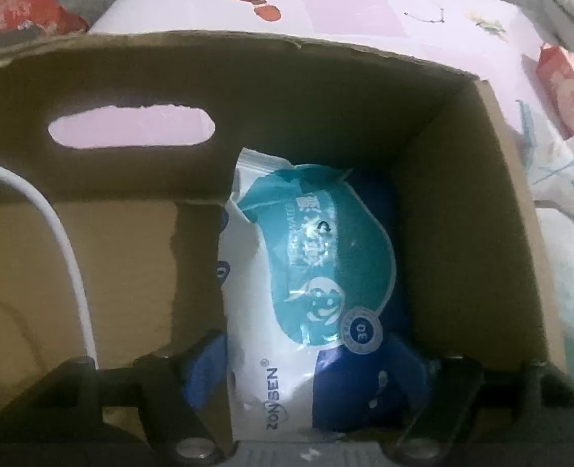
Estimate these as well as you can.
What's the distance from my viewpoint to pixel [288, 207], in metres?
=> 0.158m.
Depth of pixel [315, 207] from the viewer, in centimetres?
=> 16.0cm.
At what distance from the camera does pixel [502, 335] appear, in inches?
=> 4.5in.
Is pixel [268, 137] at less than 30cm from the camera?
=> Yep.
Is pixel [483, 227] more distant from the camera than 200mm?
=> Nope.
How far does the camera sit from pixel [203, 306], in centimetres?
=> 18.1cm.
